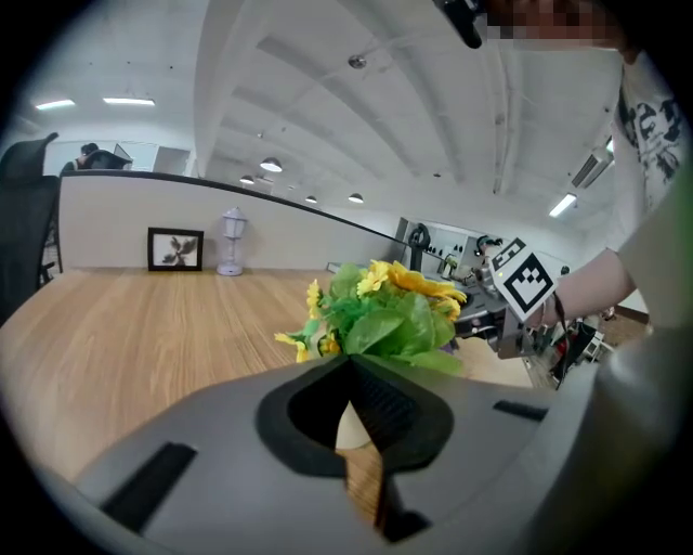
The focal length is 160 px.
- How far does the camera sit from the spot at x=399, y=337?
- In this image, the depth of the spot at x=399, y=337 is roughly 5 inches.
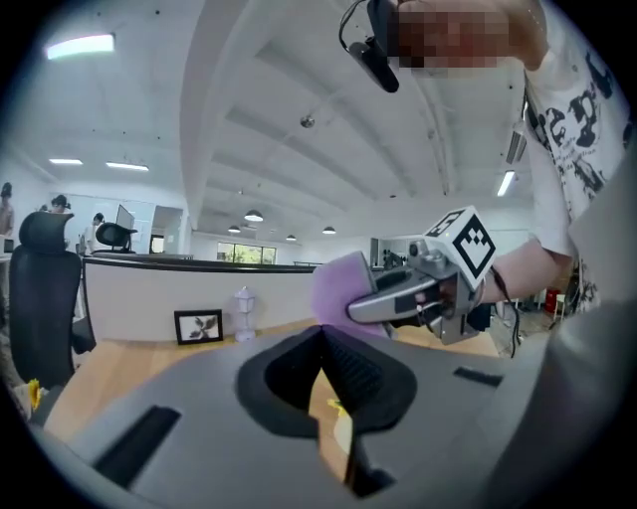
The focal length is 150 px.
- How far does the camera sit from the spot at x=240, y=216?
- In this image, the depth of the spot at x=240, y=216 is roughly 216 inches.
